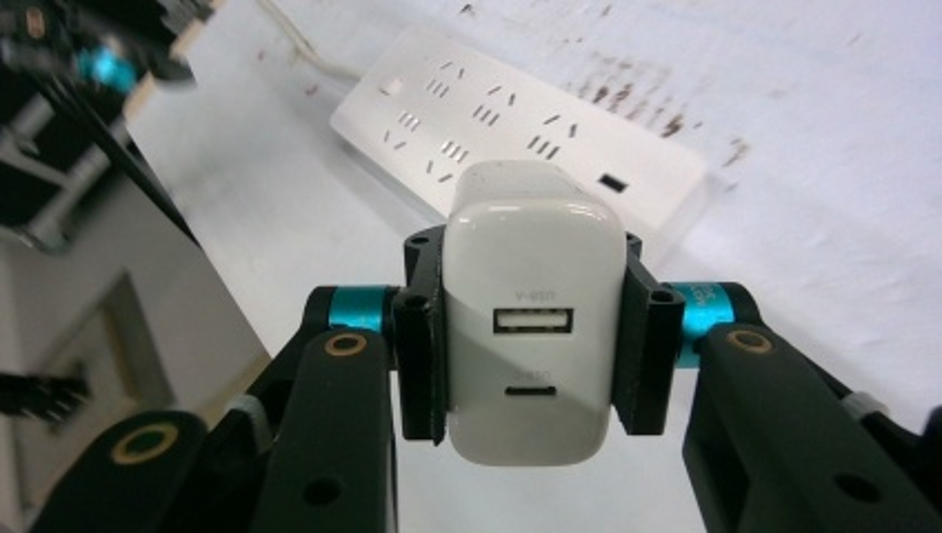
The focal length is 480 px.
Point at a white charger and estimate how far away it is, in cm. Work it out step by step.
Location: (534, 249)
Opposite edges: (447, 313), (618, 313)
Apparent size = 618 - 447 = 171 px
Actual size ~ 3.2 cm
Distance from the camera = focal length * actual size / apparent size = 480 * 3.2 / 171 = 9.0 cm
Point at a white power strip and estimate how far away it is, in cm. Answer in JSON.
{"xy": [443, 112], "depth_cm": 26.6}
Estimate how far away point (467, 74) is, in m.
0.269
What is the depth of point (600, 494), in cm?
19.1
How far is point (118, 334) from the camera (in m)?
1.367
